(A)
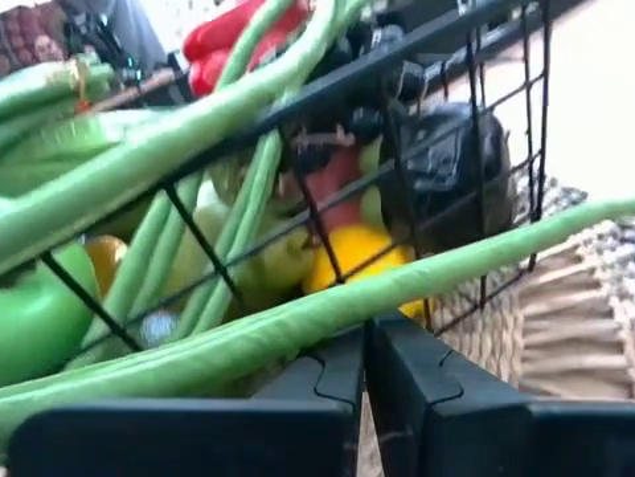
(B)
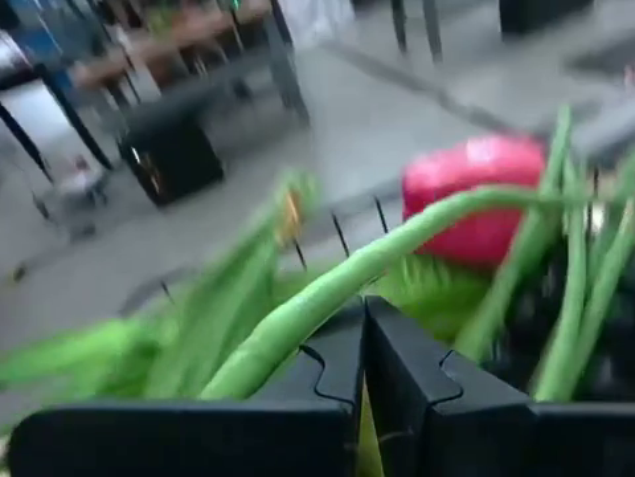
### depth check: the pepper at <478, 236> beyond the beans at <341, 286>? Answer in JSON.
{"result": true}

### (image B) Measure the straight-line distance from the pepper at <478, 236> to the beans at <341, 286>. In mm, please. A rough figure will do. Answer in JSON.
{"result_mm": 145}

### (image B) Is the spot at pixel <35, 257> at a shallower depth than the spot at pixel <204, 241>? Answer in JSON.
{"result": false}

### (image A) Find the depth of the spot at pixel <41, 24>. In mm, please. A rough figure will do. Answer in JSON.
{"result_mm": 2493}

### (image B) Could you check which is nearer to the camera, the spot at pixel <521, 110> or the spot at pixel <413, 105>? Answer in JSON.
{"result": "spot at pixel <521, 110>"}

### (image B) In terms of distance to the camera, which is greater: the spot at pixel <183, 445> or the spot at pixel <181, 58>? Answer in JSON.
{"result": "spot at pixel <181, 58>"}

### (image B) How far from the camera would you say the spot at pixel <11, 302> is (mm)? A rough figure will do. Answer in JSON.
{"result_mm": 2502}

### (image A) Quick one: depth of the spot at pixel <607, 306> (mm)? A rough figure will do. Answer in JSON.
{"result_mm": 176}

